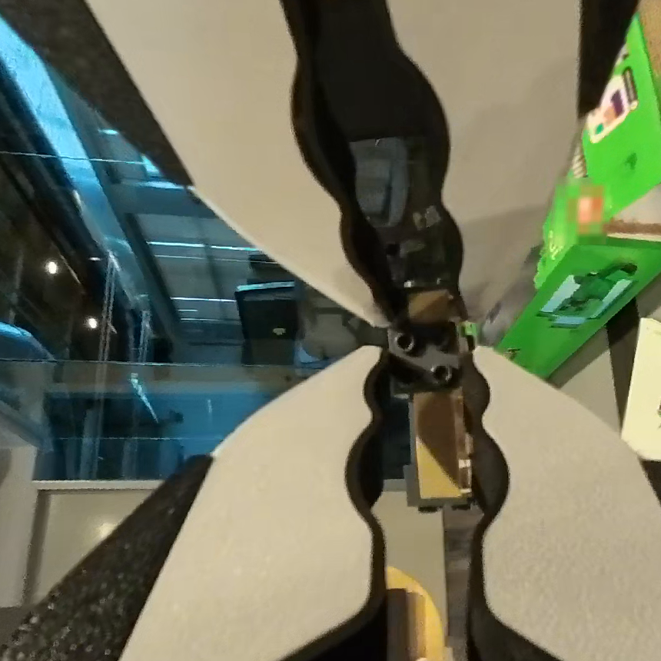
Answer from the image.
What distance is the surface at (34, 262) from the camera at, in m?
Looks like 4.947 metres.

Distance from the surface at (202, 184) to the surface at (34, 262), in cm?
It's about 526.1 centimetres.

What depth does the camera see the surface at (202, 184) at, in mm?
About 116 millimetres.

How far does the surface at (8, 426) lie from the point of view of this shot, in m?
The surface at (8, 426) sits about 3.493 metres away.

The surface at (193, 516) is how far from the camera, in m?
0.085 metres or so.

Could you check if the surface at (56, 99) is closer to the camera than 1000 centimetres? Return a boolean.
True

